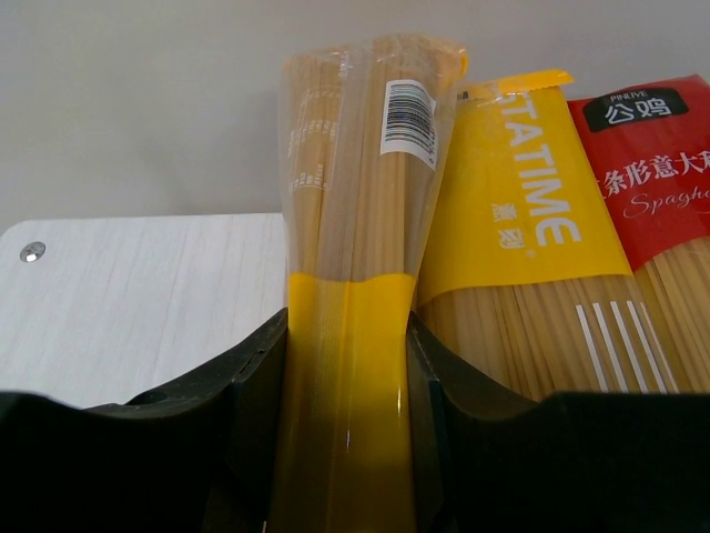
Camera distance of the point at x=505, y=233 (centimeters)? Maybe 17.0 cm.
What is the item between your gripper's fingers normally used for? Cooking and eating
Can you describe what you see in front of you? My black gripper is around a clear and yellow pack of dry spaghetti, with a yellow pack and a red pack of pasta to its right, in front of a white board and a pale wall.
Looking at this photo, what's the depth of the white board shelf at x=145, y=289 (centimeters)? About 19.7 cm from the camera.
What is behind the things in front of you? A white board and a plain pale wall
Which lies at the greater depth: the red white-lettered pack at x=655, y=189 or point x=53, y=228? Point x=53, y=228 is farther.
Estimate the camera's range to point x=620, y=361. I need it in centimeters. Close to 14.3 cm.
